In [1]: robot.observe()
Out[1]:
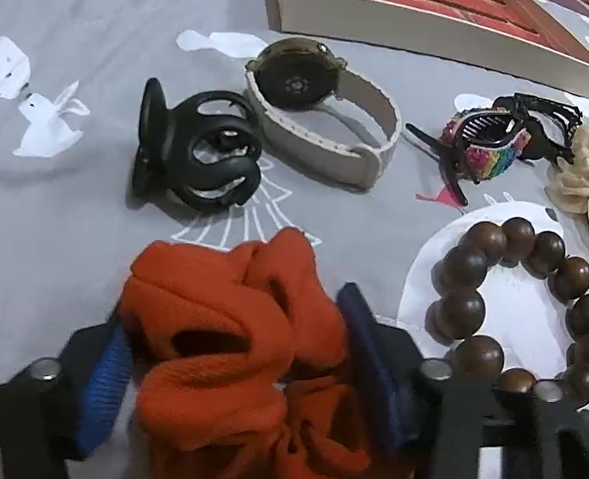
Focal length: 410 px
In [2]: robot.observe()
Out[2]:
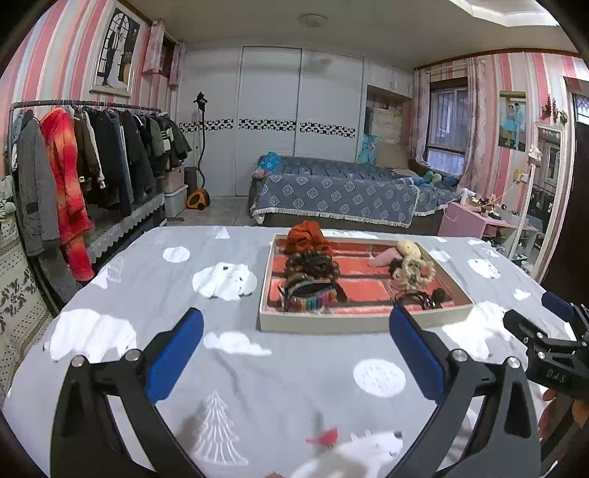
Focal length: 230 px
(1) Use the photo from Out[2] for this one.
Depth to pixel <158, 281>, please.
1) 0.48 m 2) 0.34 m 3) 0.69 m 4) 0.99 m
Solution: 2
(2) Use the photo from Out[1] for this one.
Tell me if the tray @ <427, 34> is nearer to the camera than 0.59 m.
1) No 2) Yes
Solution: 2
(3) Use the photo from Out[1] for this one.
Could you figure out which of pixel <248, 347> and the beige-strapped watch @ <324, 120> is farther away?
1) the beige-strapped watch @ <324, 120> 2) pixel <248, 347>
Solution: 1
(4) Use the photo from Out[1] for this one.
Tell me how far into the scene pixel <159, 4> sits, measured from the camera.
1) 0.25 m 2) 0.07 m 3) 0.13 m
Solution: 1
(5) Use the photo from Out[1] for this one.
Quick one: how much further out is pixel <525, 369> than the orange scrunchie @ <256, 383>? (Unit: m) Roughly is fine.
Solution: 0.04 m
